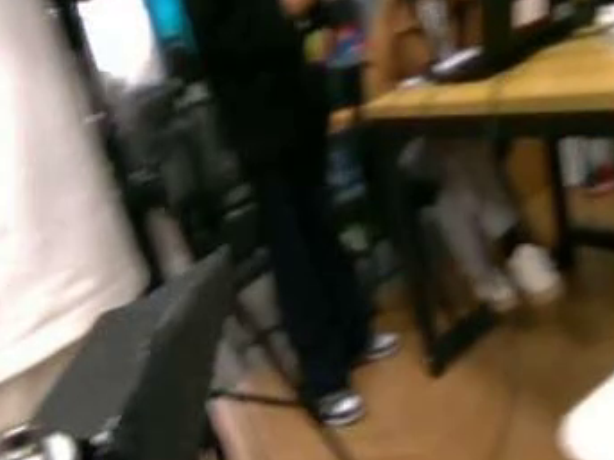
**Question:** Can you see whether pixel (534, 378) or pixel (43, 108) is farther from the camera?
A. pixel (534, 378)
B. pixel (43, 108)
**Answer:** A

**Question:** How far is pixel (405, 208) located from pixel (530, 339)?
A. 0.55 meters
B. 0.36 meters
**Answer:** A

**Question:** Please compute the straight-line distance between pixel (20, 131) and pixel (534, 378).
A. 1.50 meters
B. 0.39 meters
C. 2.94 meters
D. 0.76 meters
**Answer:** A

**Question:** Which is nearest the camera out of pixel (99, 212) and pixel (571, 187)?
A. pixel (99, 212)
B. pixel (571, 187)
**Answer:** A

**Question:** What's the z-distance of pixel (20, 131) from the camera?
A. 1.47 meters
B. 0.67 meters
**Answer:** B

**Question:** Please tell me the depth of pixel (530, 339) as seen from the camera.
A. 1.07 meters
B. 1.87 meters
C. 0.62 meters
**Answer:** B

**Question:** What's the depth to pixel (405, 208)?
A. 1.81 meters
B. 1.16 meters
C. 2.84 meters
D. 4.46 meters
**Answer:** A

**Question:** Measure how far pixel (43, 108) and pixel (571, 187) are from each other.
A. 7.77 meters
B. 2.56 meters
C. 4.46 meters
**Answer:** B

